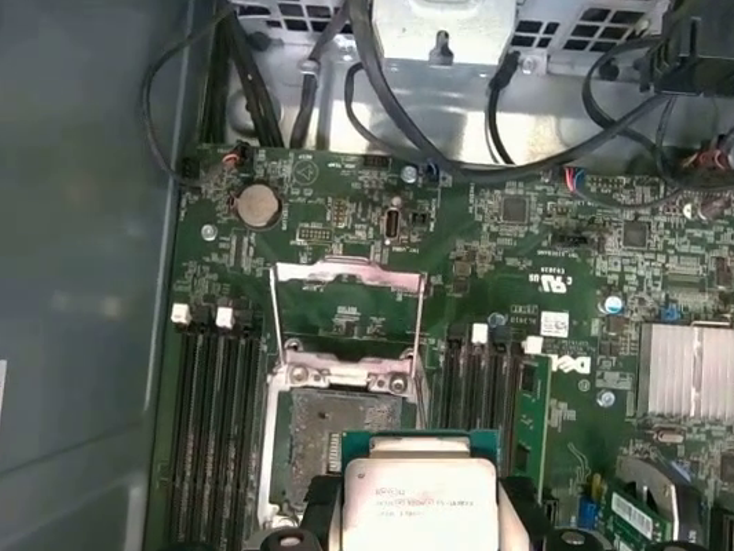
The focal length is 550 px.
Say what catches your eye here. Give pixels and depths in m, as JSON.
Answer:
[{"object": "grey case wall", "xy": [61, 223], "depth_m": 0.184}, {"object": "cpu cover", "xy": [344, 309], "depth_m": 0.261}, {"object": "finned heat sink", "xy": [696, 371], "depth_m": 0.239}]

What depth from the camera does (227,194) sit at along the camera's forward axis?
0.883 ft

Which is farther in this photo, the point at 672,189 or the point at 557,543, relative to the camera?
the point at 672,189

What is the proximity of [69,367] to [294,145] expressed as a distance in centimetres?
14.6

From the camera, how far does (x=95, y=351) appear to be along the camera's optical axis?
21.2 cm

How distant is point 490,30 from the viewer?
0.184 m

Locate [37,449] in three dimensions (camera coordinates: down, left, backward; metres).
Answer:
(0.057, 0.108, -0.182)

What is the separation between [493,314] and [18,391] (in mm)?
189

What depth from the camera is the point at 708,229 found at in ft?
0.832

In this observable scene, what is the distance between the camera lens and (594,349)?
0.252m

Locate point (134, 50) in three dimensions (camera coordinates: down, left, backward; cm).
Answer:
(-9.0, 9.3, -22.3)

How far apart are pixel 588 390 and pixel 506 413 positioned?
4.1 centimetres

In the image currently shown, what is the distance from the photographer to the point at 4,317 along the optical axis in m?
0.161

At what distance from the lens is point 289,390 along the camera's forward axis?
0.256 metres

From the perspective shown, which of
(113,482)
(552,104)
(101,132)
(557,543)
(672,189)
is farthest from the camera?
(552,104)

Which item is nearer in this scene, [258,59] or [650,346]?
[650,346]

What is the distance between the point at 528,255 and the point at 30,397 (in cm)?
20.7

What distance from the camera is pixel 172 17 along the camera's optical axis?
253 mm
